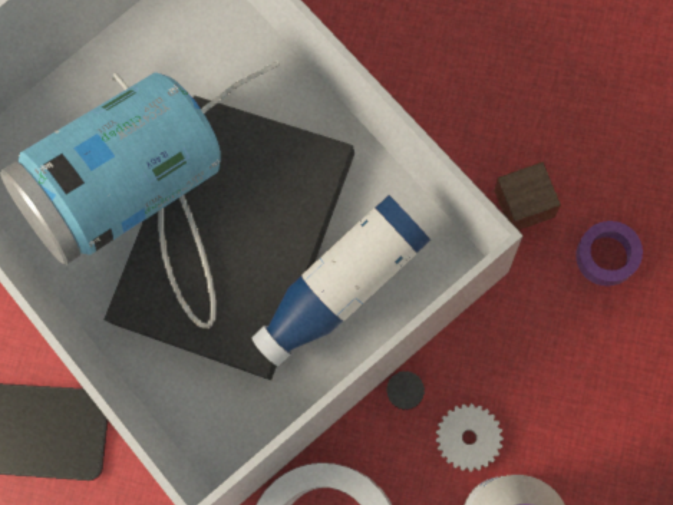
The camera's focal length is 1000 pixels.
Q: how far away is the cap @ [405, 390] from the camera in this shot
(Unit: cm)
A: Its depth is about 77.8 centimetres.
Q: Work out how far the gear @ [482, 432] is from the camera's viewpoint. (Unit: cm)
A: I'd say 77.0 centimetres.
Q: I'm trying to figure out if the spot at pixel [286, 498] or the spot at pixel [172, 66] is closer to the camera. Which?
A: It's the spot at pixel [286, 498].
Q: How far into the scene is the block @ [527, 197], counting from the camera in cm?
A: It's about 78.2 centimetres away.
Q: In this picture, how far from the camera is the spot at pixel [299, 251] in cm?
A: 79.9 centimetres, roughly.
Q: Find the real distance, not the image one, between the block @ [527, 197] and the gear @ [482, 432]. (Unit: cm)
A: The distance is about 18.7 centimetres.
